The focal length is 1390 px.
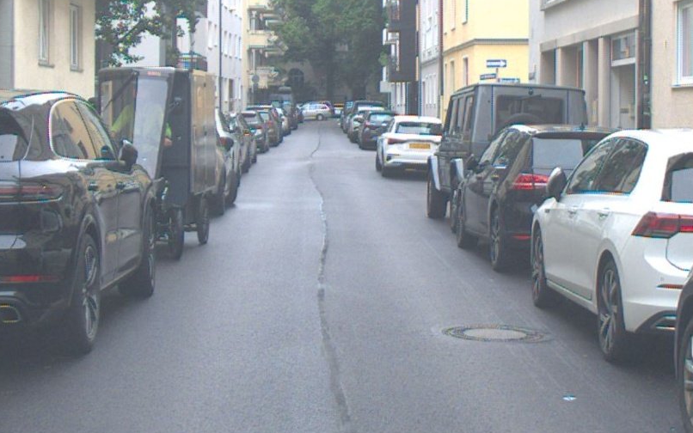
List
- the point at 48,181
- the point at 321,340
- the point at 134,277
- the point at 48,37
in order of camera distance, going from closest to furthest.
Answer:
1. the point at 48,181
2. the point at 321,340
3. the point at 134,277
4. the point at 48,37

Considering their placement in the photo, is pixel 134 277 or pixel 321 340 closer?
pixel 321 340

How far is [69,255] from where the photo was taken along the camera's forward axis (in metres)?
8.40

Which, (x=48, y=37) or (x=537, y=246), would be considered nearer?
(x=537, y=246)

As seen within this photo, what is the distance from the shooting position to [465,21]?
55.5 metres

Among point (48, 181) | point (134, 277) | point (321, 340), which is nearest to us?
point (48, 181)

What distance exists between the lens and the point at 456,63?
2273 inches

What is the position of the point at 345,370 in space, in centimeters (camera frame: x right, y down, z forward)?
(-1, 86, 827)

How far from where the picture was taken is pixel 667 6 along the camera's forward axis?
910 inches

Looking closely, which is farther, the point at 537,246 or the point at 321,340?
the point at 537,246

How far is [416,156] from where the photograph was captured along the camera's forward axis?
33.4 m

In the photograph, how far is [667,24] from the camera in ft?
75.5

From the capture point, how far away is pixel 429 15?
237 feet

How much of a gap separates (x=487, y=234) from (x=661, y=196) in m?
6.86

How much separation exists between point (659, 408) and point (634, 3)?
743 inches

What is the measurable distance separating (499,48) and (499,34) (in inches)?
19.6

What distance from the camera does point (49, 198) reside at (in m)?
8.33

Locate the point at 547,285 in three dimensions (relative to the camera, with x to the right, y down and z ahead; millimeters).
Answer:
(1652, 538, 11479)

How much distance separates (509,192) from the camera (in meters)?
13.8

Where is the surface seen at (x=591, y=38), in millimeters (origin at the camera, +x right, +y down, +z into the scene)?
(5167, -3573, 29015)

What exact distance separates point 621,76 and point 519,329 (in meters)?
18.4

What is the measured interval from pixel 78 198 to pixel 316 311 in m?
2.74

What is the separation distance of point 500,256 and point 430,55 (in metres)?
59.3
